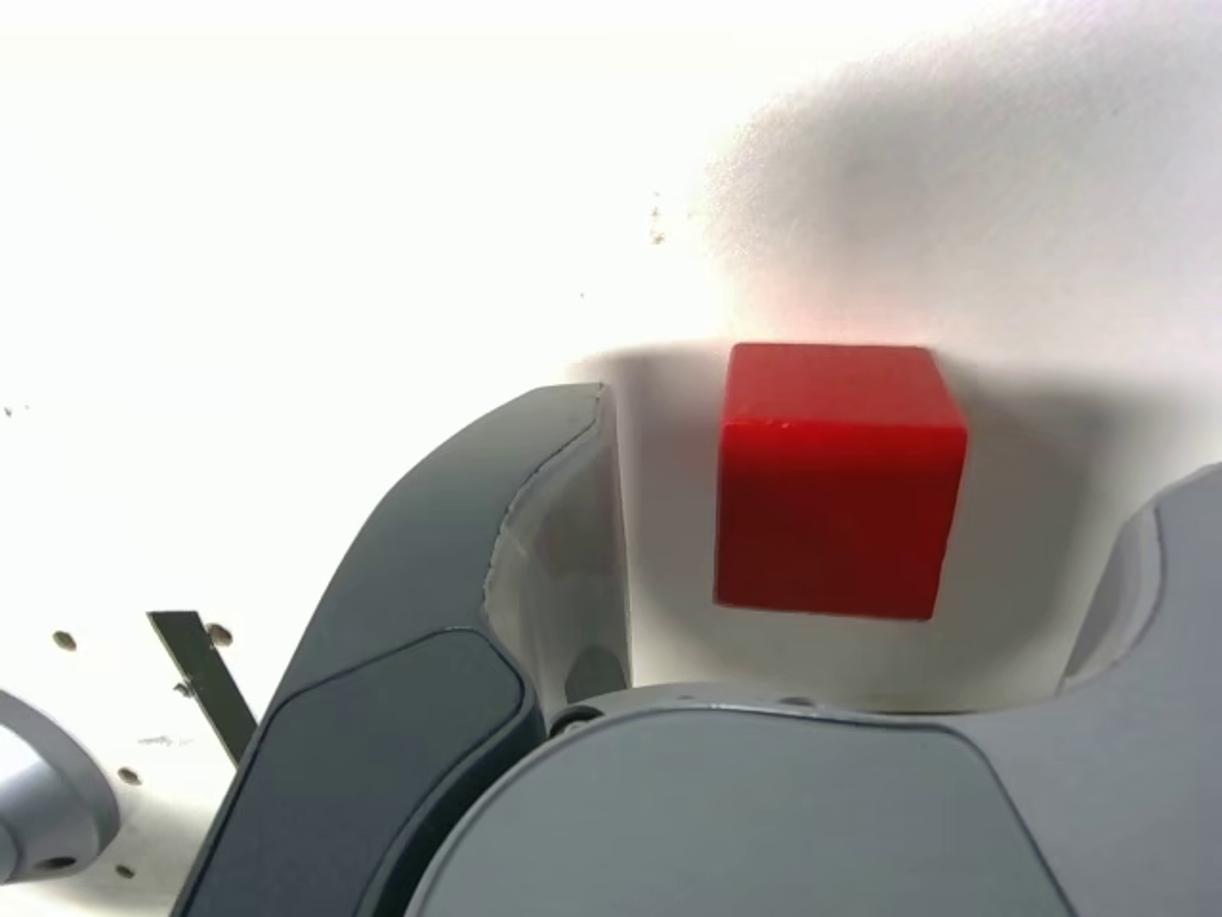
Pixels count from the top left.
<question>What's the depth of the red cube in this frame? No need to be exact.</question>
<answer>12 centimetres</answer>
<question>Wider than 6 centimetres? I mean the red cube. Return a boolean.</question>
<answer>false</answer>
